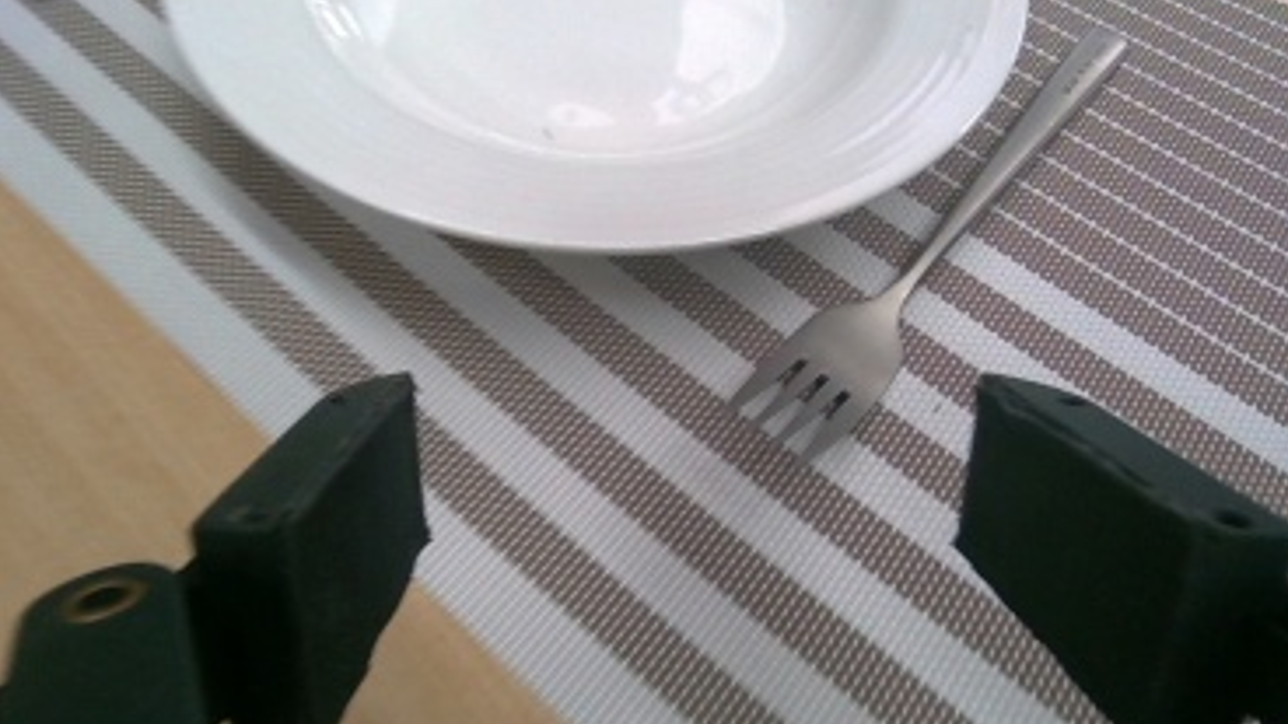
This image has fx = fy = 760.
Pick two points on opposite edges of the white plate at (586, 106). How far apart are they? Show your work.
True span ≈ 16.1 cm
Opposite edges: (222, 104), (985, 104)
Span in the image = 985 − 222 = 763 px
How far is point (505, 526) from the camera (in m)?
0.15
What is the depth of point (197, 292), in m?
0.18
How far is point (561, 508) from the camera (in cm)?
15.7
